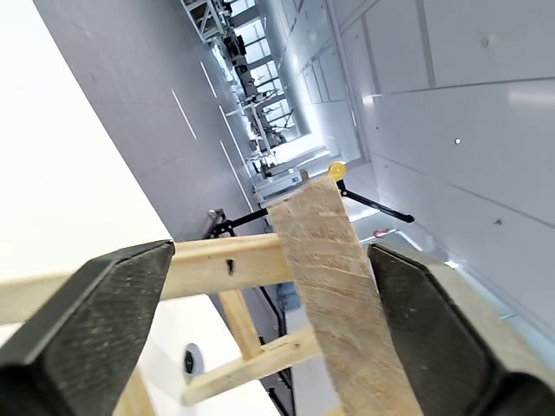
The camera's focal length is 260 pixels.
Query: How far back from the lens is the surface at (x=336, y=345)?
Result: I'd say 9.7 cm.
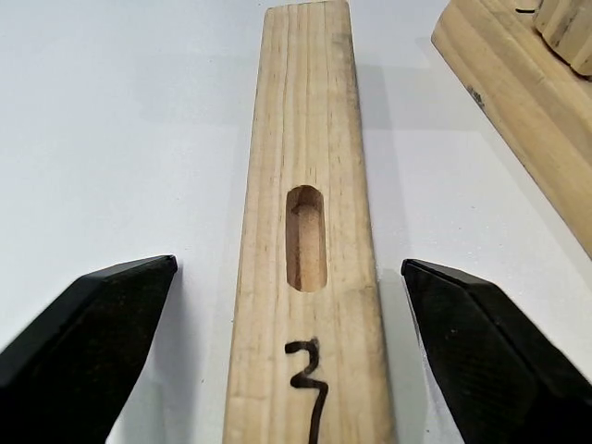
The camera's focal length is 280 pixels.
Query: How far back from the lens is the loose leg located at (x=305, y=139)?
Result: I'd say 9.1 cm.
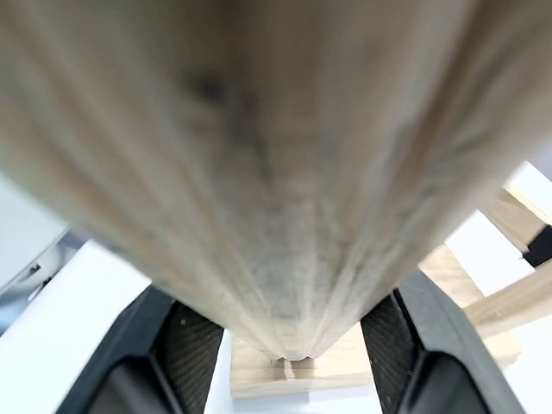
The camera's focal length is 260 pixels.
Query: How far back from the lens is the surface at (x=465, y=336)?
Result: I'd say 5.5 cm.
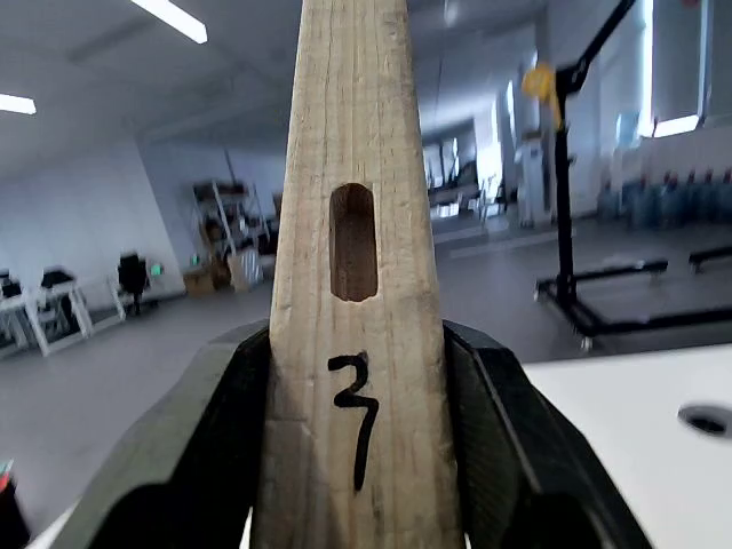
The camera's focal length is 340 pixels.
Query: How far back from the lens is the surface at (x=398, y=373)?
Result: I'd say 7.3 cm.
